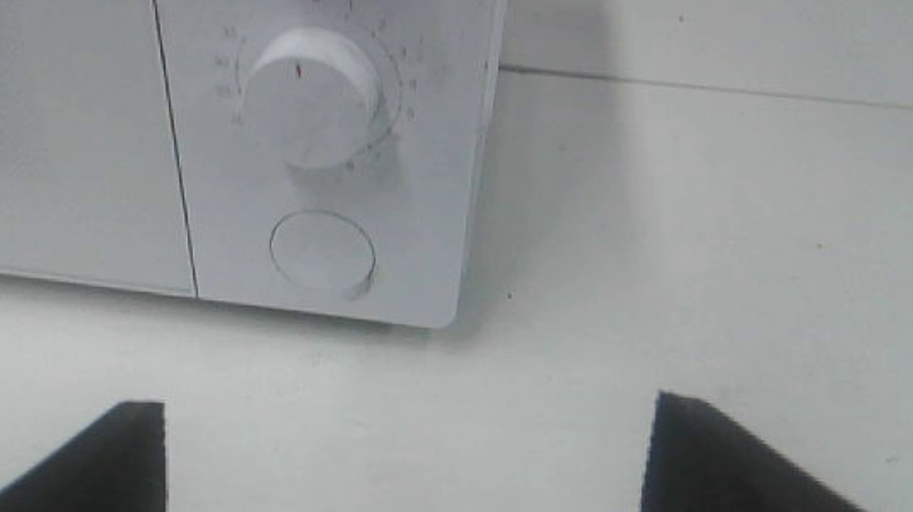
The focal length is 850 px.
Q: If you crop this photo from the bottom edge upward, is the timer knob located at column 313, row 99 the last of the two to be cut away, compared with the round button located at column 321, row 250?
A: Yes
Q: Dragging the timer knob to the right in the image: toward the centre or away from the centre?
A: Toward the centre
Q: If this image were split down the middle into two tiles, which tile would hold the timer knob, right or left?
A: Left
